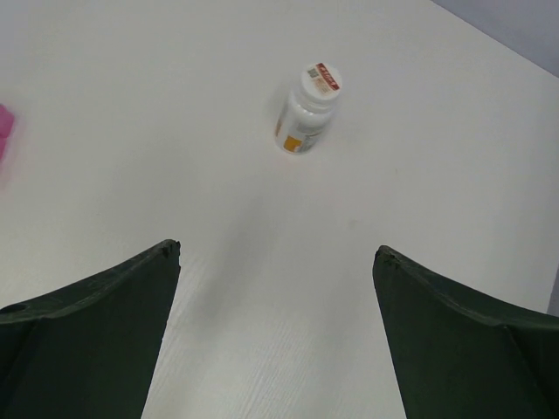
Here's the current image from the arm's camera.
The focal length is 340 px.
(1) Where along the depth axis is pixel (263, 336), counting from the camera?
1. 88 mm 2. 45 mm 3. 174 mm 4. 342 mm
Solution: 4
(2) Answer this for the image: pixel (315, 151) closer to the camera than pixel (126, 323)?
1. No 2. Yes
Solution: 1
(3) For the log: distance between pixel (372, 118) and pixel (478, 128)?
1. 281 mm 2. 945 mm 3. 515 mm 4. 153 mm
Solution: 4
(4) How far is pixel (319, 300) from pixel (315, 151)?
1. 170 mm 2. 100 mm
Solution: 1
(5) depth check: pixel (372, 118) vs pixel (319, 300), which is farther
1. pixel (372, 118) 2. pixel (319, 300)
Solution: 1
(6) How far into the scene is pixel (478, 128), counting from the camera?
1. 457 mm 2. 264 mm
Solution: 1
